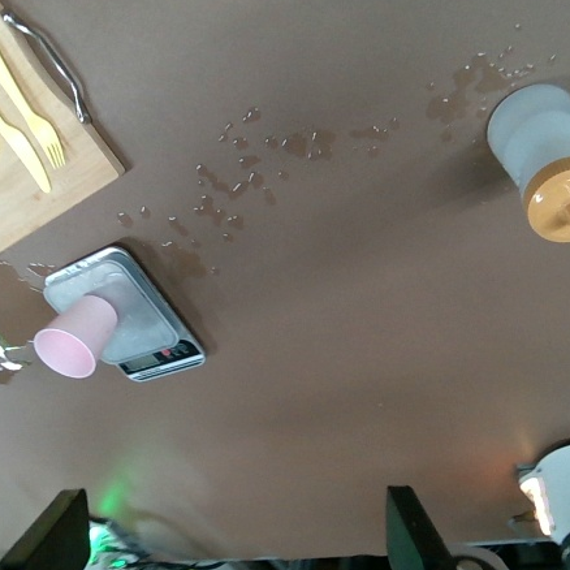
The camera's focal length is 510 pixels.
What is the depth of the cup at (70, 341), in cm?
61.4
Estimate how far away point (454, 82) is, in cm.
43.4
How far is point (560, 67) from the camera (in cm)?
41.1
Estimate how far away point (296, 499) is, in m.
0.91
